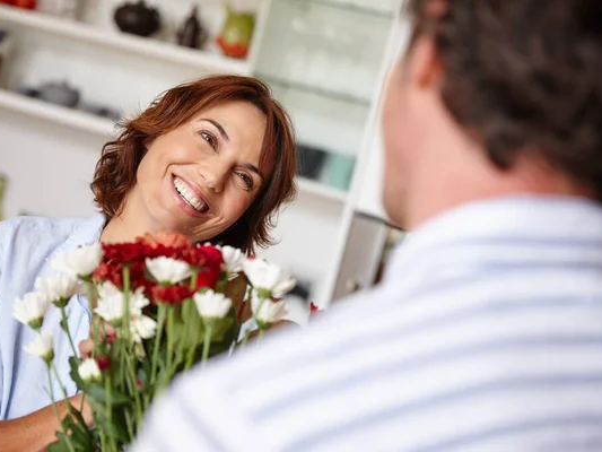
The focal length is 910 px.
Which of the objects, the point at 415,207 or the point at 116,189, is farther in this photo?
the point at 116,189

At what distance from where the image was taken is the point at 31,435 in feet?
4.10

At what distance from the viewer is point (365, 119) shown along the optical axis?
340 centimetres

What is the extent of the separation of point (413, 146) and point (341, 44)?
2.87m

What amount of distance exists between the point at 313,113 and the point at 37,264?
1.92 metres

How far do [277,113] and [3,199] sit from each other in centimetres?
244

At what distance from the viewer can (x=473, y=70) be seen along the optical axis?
0.59 m

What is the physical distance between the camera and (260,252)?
3439 mm

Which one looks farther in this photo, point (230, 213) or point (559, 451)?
point (230, 213)

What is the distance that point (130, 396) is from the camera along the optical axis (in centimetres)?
85

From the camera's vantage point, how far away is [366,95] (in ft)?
11.2

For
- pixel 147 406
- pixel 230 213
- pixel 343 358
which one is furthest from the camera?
pixel 230 213

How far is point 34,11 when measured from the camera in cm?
356

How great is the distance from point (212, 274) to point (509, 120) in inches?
15.0

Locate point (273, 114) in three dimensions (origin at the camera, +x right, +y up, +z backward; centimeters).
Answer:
(-5, 21, -170)

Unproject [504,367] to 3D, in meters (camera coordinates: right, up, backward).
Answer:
(0.12, -0.08, -0.54)

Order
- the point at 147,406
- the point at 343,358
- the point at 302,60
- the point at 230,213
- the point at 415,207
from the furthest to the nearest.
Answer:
the point at 302,60
the point at 230,213
the point at 147,406
the point at 415,207
the point at 343,358

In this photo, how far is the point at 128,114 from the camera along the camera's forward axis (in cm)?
365

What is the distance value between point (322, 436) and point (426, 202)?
186 millimetres

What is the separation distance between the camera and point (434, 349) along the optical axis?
1.76 feet

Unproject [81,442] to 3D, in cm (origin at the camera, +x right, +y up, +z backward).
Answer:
(-21, -21, -86)

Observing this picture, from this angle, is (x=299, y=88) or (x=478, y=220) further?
(x=299, y=88)

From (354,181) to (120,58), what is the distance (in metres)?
1.15
